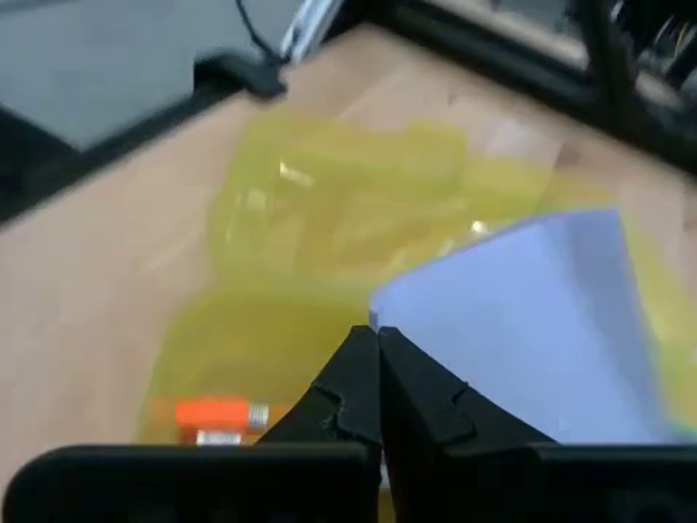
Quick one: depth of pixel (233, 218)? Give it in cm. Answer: 22.7 centimeters
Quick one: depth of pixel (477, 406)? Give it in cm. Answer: 6.9 centimeters
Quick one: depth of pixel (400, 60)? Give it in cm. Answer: 38.8 centimeters
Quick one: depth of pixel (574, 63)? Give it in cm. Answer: 38.8 centimeters
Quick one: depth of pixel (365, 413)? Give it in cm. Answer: 6.7 centimeters
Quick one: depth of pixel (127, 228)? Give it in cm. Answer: 20.7 centimeters
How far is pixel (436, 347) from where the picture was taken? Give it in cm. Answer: 11.4 centimeters
